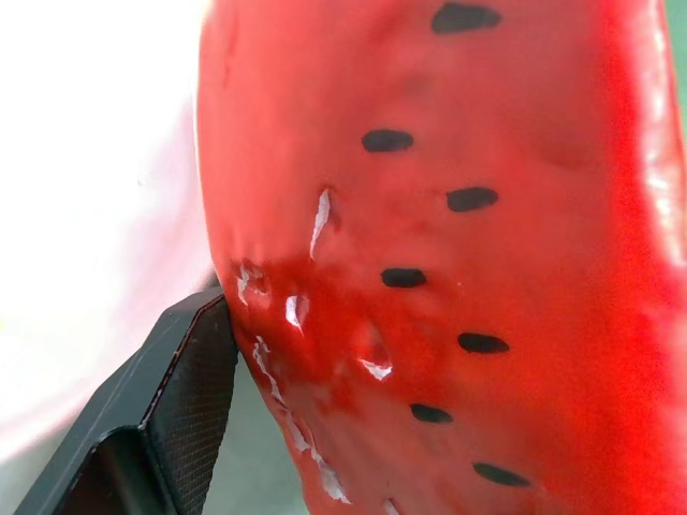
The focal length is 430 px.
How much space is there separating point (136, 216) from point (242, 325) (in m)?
0.071

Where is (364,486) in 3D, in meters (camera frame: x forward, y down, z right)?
(0.075, 0.041, 0.004)

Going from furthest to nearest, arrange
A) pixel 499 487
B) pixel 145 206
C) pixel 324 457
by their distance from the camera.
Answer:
pixel 145 206 > pixel 324 457 > pixel 499 487

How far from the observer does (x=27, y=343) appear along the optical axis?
0.384 ft

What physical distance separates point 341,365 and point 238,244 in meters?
0.031

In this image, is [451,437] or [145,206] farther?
[145,206]

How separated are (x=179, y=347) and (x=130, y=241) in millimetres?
75

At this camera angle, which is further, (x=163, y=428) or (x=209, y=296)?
(x=209, y=296)

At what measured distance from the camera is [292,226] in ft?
0.222

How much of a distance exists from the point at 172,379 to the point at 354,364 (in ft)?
0.094

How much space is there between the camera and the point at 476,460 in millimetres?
59

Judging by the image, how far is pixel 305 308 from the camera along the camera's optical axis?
0.069 meters

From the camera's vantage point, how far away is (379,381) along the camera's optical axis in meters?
0.063

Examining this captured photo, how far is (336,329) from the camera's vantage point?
65mm

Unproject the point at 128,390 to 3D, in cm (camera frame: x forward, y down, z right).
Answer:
(6.3, 2.0, -3.2)

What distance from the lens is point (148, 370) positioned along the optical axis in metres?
0.066

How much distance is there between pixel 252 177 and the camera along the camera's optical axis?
0.072 m
